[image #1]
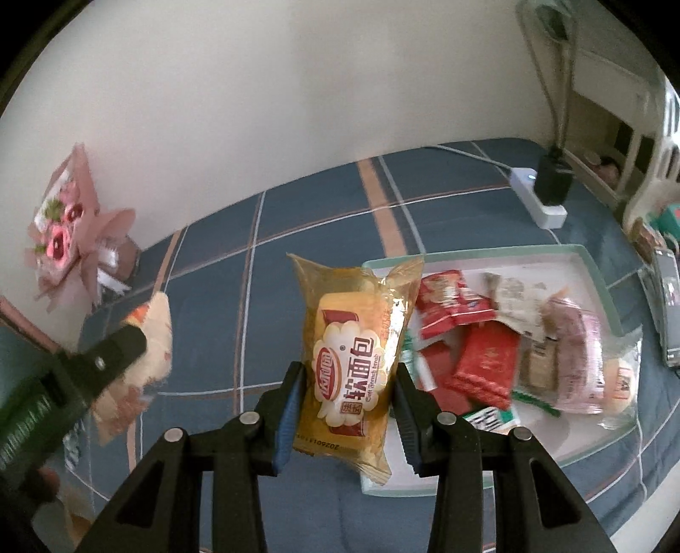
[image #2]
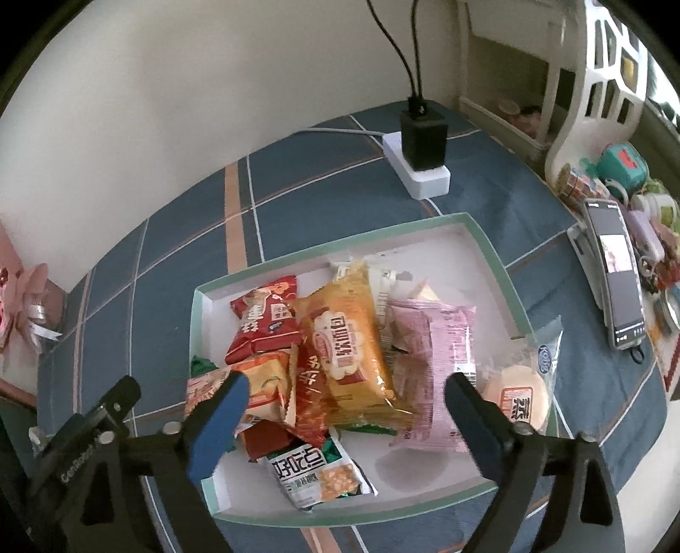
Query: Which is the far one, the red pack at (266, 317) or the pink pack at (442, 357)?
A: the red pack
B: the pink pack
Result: A: the red pack
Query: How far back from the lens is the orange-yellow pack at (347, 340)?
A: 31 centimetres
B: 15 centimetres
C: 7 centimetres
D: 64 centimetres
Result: B: 15 centimetres
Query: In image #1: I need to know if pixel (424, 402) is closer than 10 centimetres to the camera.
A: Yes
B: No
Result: A: Yes
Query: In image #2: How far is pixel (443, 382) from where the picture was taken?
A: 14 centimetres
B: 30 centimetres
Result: A: 14 centimetres
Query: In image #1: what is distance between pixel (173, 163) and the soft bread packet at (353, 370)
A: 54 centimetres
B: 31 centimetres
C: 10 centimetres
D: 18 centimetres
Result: A: 54 centimetres
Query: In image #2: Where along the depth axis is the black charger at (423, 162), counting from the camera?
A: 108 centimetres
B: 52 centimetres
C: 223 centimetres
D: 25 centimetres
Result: D: 25 centimetres
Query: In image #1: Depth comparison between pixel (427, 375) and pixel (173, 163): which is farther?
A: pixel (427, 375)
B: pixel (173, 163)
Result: B: pixel (173, 163)
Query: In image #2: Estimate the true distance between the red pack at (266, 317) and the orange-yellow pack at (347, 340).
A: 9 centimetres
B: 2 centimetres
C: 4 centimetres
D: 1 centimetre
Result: A: 9 centimetres
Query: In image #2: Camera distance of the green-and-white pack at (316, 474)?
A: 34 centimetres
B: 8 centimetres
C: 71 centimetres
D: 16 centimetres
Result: D: 16 centimetres
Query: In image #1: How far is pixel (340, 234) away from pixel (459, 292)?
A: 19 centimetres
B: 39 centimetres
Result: A: 19 centimetres
